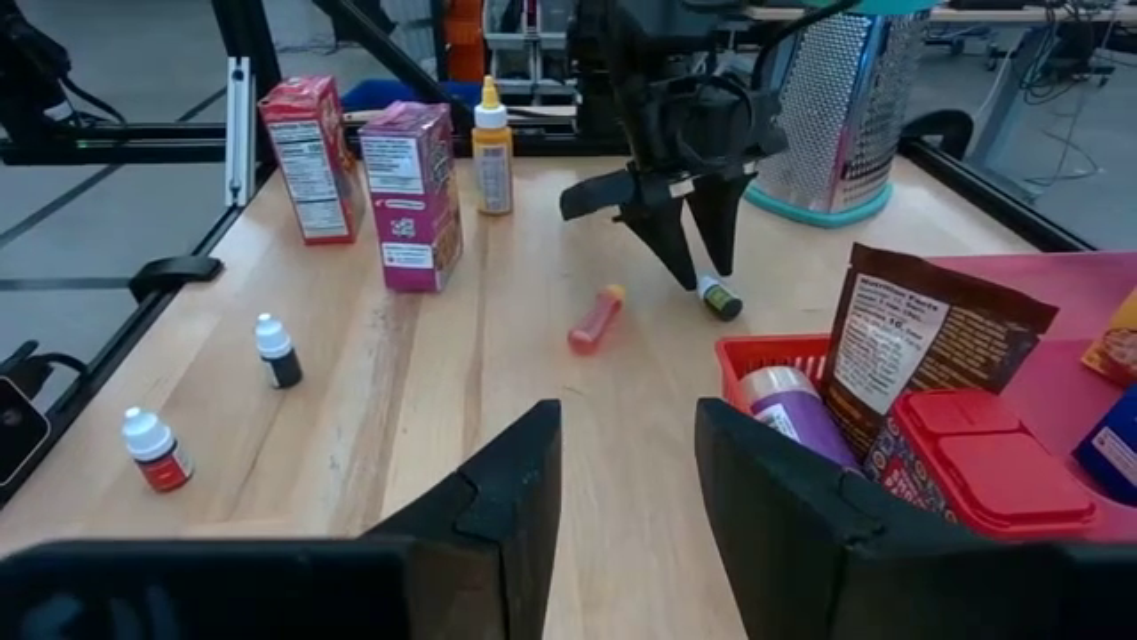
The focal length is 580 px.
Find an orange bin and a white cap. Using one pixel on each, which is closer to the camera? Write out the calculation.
Orange bin: pixel (748, 352), depth ≈ 30.8 cm
White cap: pixel (148, 434), depth ≈ 27.4 cm
Compare the depths: 27.4 < 30.8
Answer: white cap
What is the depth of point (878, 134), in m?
0.517
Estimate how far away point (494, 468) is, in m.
0.075
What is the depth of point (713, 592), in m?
0.255
